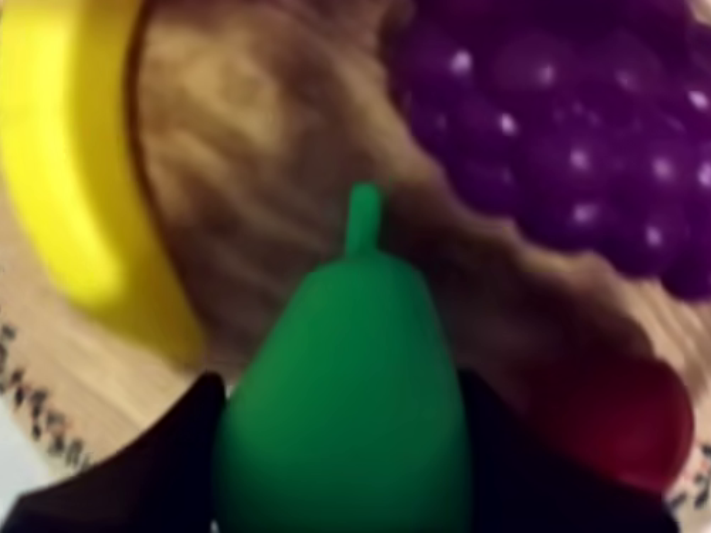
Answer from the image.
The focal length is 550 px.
### Point to a banana, then give the depth in cm. If it isn't there, say 'skip'.
(81, 186), 12 centimeters

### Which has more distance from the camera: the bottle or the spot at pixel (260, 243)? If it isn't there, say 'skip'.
skip

### The spot at pixel (119, 90) to the spot at pixel (185, 131), how far, in cm? No need to be exact.
2

